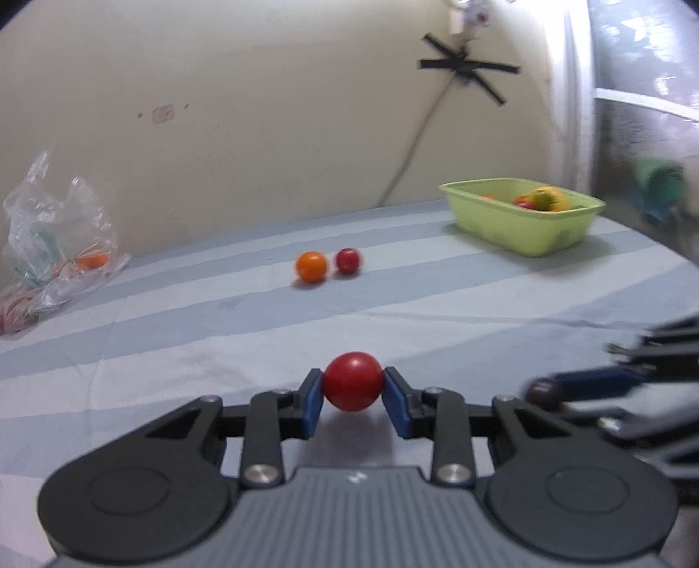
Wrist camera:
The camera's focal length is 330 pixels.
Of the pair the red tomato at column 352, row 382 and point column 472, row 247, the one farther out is point column 472, row 247.
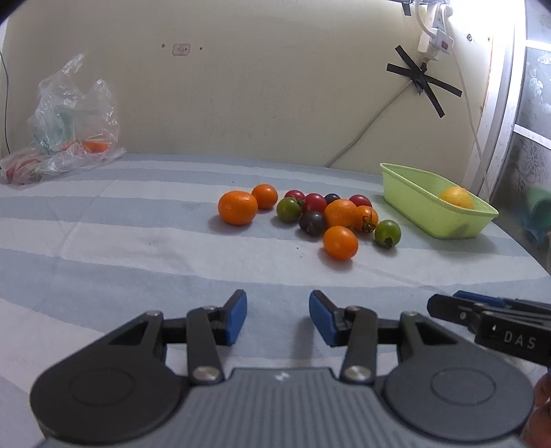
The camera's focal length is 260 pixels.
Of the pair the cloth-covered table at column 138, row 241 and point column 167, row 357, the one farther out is the cloth-covered table at column 138, row 241.
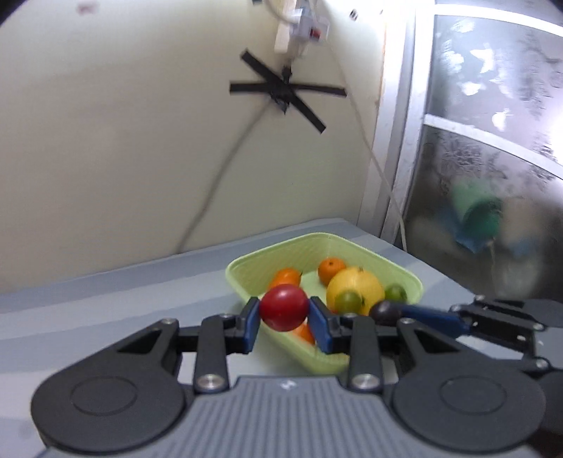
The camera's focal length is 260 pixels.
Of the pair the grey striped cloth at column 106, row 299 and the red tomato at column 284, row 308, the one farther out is the grey striped cloth.
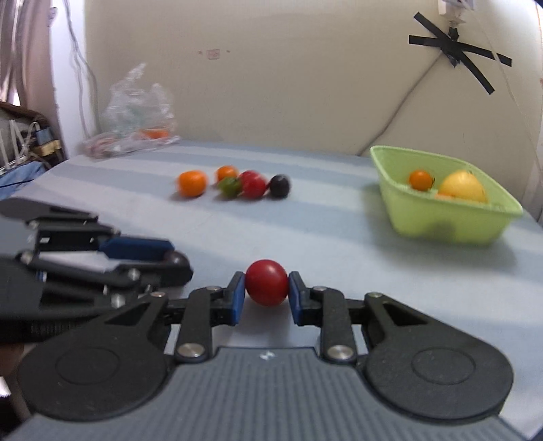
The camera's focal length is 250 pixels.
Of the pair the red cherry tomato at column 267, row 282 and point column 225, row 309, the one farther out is the red cherry tomato at column 267, row 282.
